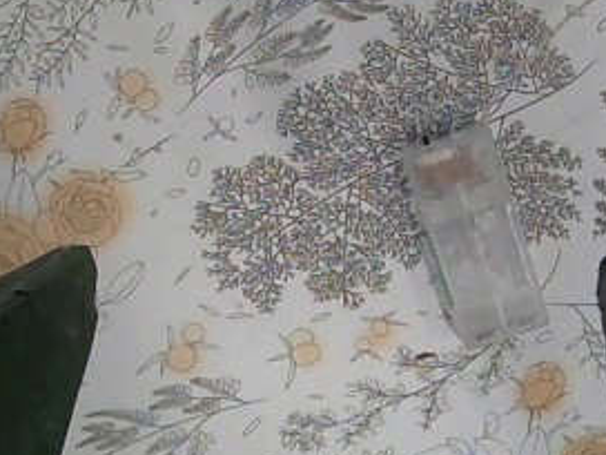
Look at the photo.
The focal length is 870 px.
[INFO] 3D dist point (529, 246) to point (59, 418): 23 centimeters
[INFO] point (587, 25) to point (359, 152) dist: 9 centimeters
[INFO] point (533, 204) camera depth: 32 centimeters
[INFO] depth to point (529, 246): 33 centimeters
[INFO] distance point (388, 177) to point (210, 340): 9 centimeters
